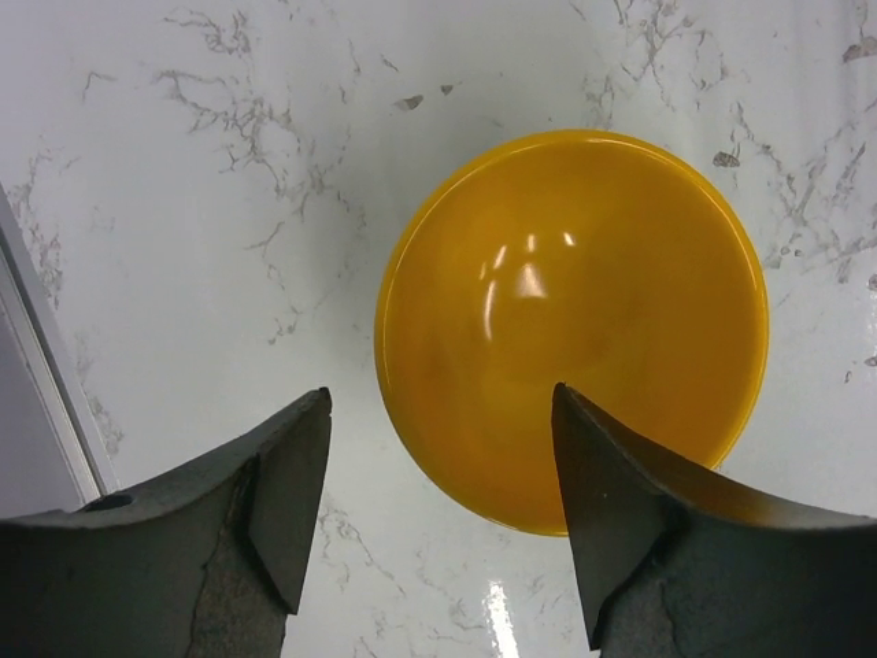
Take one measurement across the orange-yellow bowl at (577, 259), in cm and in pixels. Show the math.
Actual span ≈ 11.1 cm
Edge pixels: (386, 404), (749, 243)
Span in pixels = √((749 - 386)² + (404 - 243)²) = 397 px
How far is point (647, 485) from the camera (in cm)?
7.9
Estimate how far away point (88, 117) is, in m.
0.211
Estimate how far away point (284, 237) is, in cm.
22.1
